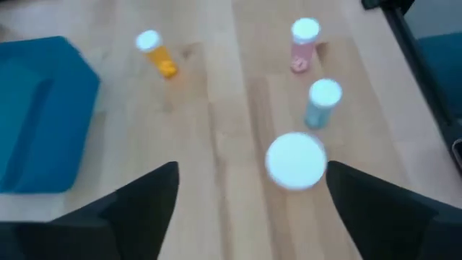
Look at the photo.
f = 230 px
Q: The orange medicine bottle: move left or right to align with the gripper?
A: right
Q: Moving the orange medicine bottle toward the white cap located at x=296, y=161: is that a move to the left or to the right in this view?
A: right
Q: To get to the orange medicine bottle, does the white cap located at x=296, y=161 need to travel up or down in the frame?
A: up
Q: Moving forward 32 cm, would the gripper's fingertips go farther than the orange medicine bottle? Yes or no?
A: yes
